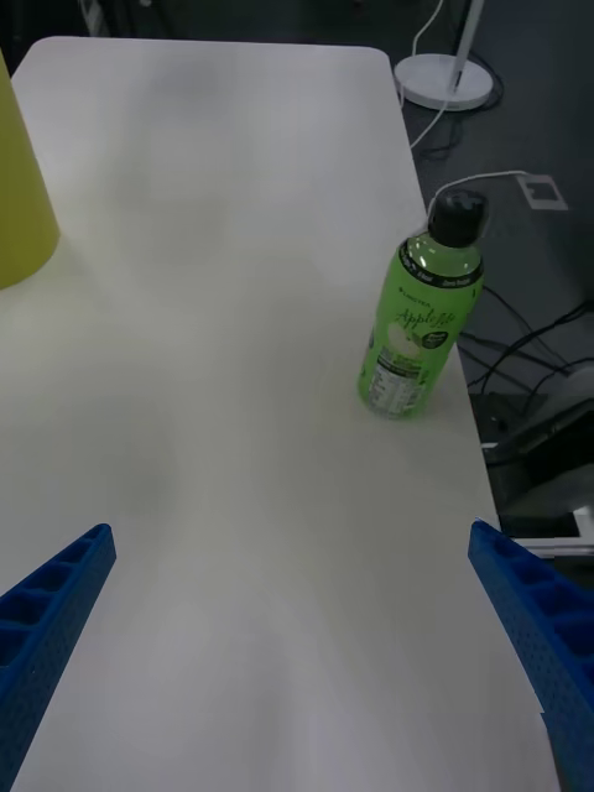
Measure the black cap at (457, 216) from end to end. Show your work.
Physical size ≈ 3.1 cm
Endpoints: (448, 245), (466, 191)
Size in the image = √((466 - 448)² + (245 - 191)²) = 57 px
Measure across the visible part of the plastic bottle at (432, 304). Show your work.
Physical size ≈ 6.0 cm
Endpoints: (385, 281), (464, 321)
Size in the image = √((464 - 385)² + (321 - 281)²) = 89 px
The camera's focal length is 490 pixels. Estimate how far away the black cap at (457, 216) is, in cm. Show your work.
Depth = focal length · physical size / size in the image = 490 · 3.1 / 57 = 26.6 cm
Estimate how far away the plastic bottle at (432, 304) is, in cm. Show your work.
Depth = focal length · physical size / size in the image = 490 · 6.0 / 89 = 33.0 cm
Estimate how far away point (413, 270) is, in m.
0.307
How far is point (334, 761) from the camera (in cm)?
30.2
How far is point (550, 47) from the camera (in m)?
2.513
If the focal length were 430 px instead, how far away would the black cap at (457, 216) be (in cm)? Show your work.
Depth = focal length · physical size / size in the image = 430 · 3.1 / 57 = 23.4 cm
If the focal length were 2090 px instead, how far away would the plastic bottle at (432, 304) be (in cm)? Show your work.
Depth = focal length · physical size / size in the image = 2090 · 6.0 / 89 = 140.9 cm
